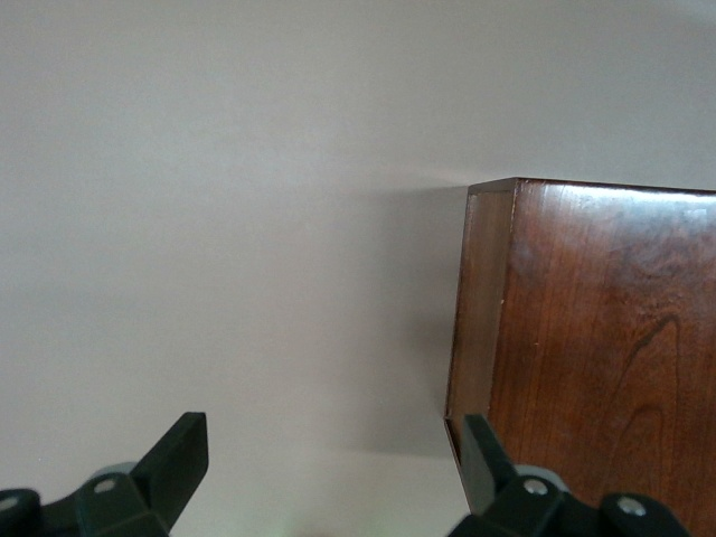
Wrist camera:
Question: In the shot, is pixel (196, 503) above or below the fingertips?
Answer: below

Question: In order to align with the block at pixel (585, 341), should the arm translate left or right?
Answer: right

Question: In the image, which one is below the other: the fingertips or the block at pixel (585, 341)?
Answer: the fingertips

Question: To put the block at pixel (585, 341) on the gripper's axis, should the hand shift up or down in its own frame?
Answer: down

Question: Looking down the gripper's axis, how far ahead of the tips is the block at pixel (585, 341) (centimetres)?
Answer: ~23.8 cm

